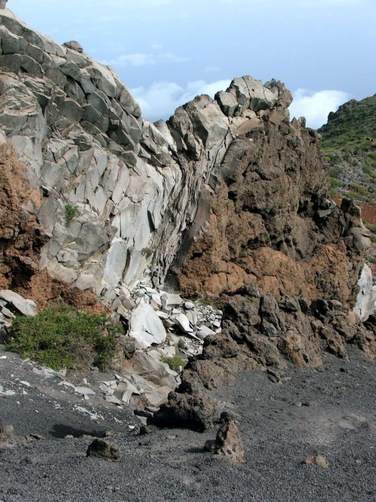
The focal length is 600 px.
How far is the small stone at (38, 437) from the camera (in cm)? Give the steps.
Edge pixels: (30, 437), (45, 438)
Physical size ≈ 22.6 cm
Size in the image = sqrt((45 - 30)^2 + (438 - 437)^2) = 15 px
Depth = focal length * physical size / size in the image = 600 * 22.6 / 15 = 904.0 cm
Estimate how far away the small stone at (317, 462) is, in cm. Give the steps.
Edge pixels: (304, 459), (328, 465)
Physical size ≈ 33.2 cm
Size in the image = sqrt((328 - 304)^2 + (465 - 459)^2) = 25 px
Depth = focal length * physical size / size in the image = 600 * 33.2 / 25 = 796.8 cm
